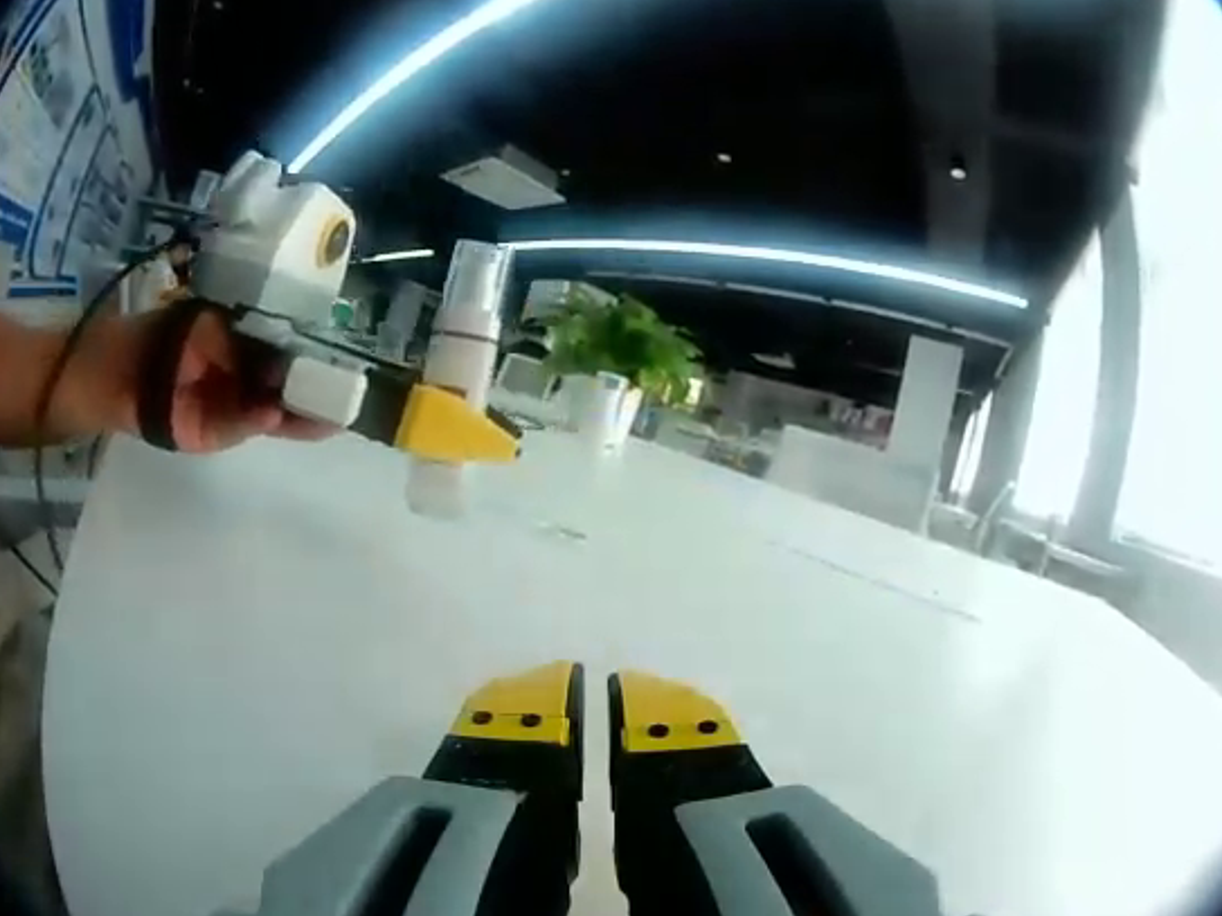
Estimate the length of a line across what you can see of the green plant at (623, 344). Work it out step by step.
True size: about 15.2 cm
Edges: (616, 372), (636, 300)
Size in pixels = sqrt((636 - 616)^2 + (372 - 300)^2) = 75 px
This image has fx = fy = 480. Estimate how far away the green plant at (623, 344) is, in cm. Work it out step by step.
Depth = focal length * true size / size in pixels = 480 * 15.2 / 75 = 97.3 cm
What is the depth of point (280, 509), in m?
0.232
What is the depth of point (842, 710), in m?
0.181
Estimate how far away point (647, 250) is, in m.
4.354
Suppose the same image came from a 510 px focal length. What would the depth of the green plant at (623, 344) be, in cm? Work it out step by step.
Depth = focal length * true size / size in pixels = 510 * 15.2 / 75 = 103.4 cm
